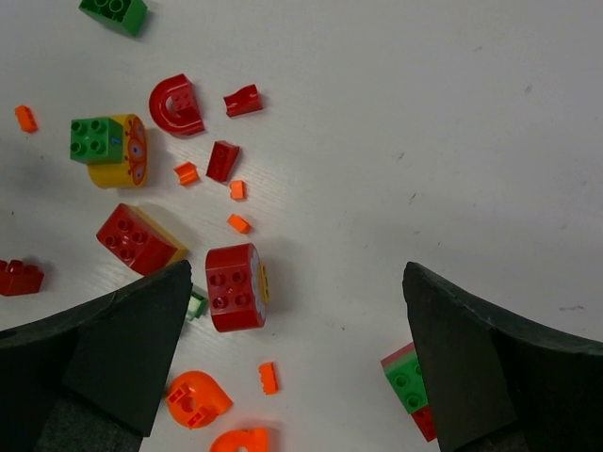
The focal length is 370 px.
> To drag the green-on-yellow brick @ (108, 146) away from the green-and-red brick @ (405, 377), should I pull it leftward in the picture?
Yes
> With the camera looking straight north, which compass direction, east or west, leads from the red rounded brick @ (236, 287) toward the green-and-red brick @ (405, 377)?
East
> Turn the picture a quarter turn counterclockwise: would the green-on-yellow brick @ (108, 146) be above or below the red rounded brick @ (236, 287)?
Below
